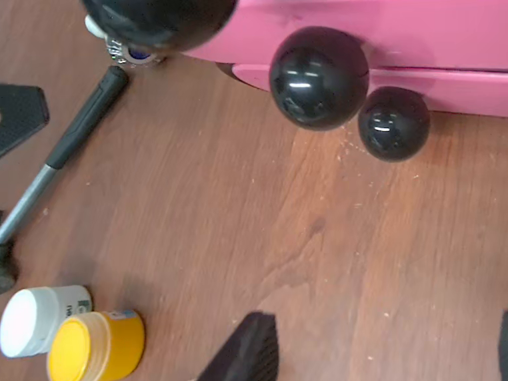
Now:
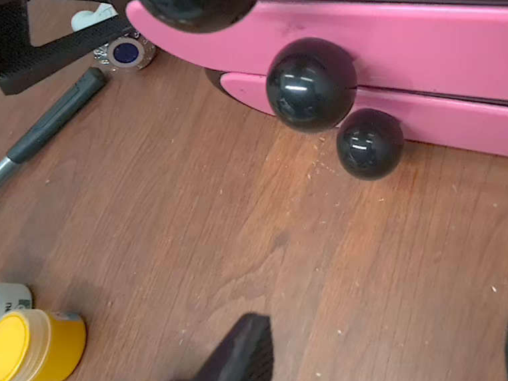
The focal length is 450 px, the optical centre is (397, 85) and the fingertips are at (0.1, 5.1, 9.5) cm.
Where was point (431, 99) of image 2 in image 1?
[455, 73]
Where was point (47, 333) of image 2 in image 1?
[106, 333]
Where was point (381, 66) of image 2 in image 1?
[395, 47]
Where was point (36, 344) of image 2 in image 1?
[97, 345]
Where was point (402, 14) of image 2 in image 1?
out of view
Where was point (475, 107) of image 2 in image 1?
[506, 78]
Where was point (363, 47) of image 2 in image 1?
[371, 30]
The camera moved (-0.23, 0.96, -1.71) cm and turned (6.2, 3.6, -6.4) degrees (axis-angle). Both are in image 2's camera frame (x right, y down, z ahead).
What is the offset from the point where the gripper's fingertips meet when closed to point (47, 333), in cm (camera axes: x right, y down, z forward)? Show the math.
Match in image 1: (106, 333)
Lens distortion: small
With the camera's turn undone = (106, 333) rotated by (-6.2, -3.6, 6.4) degrees = (10, 374)
Parallax in y = 374 - 333 = 41 px
Pixels from centre = 374 - 85 = 289 px
Depth = (focal length · move down - pixels from centre · move ahead) / parallax = (450 · 0.96 - 289 · (-1.71)) / 41 = (432 - (-494.19)) / 41 = 926.19 / 41 = 22.6 cm
Right of the camera ≈ -17.6 cm
Down from the camera ≈ 11.7 cm
Offset = (right, down, depth) - fingertips = (-17.6, 11.7, 22.6) - (0.1, 5.1, 9.5) = (-17.7, 6.6, 13.1) cm
Between the fingers? no
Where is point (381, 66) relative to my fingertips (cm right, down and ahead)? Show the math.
Match in image 1: (395, 47)
Lens distortion: small
With the camera's turn undone = (395, 47) rotated by (-6.2, -3.6, 6.4) degrees = (368, 94)
Parallax in y = 94 - 66 = 28 px
Pixels from centre = 94 - 85 = 9 px
Depth = (focal length · move down - pixels from centre · move ahead) / parallax = (450 · 0.96 - 9 · (-1.71)) / 28 = (432 - (-15.39)) / 28 = 447.39 / 28 = 16.0 cm
Right of the camera = (x - centre x) · depth / focal length = (381 - 397) · 16.0 / 450 = -0.6 cm
Down from the camera = (y - centre y) · depth / focal length = (66 - 85) · 16.0 / 450 = -0.7 cm
Offset = (right, down, depth) - fingertips = (-0.6, -0.7, 16.0) - (0.1, 5.1, 9.5) = (-0.7, -5.8, 6.5) cm
Between the fingers? no
